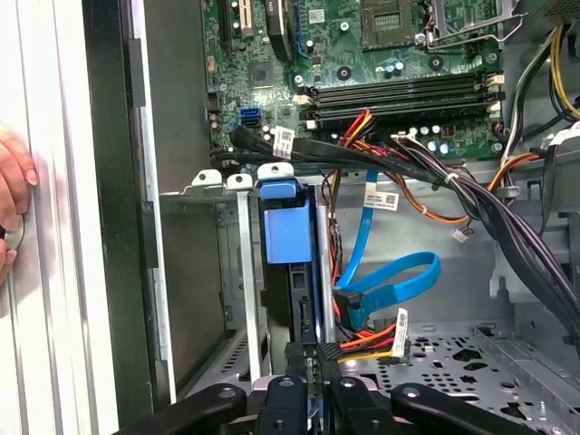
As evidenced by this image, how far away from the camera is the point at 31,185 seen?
36.1 cm

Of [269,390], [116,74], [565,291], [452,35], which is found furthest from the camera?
[452,35]

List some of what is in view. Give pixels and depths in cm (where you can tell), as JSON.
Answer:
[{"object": "disk", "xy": [287, 227], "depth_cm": 17.2}, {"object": "blue cable", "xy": [399, 276]}, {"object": "black wire plug", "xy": [318, 347]}]

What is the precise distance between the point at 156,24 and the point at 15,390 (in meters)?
0.393

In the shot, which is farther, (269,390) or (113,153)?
(113,153)

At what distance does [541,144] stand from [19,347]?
1.743 ft

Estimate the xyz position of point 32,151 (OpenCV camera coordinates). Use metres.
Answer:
(-0.261, -0.071, 0.363)

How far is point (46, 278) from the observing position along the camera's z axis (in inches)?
14.39

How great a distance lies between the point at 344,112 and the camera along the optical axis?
0.968 feet

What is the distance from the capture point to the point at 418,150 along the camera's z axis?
0.826ft

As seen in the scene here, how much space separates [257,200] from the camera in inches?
7.08

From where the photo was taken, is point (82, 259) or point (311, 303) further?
point (82, 259)

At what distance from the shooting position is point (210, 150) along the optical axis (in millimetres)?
304

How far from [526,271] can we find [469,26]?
0.656 ft

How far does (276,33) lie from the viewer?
0.799 feet

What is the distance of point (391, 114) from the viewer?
0.926 ft

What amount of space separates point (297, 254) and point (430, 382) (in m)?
0.138

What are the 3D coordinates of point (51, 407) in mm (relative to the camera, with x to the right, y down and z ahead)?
(-245, 193, 369)
